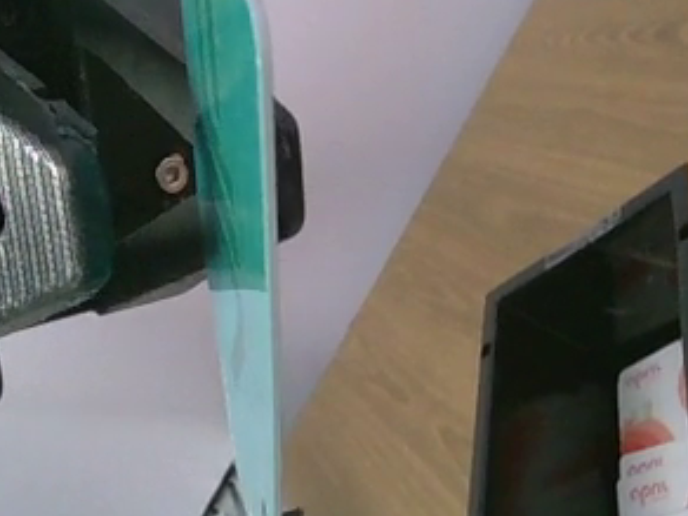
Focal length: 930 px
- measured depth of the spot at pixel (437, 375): 61.6 centimetres.
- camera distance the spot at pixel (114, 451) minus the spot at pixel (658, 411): 39.3 centimetres.
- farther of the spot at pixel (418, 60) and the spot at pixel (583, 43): The spot at pixel (418, 60).
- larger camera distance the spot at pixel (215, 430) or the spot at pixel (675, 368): The spot at pixel (215, 430).
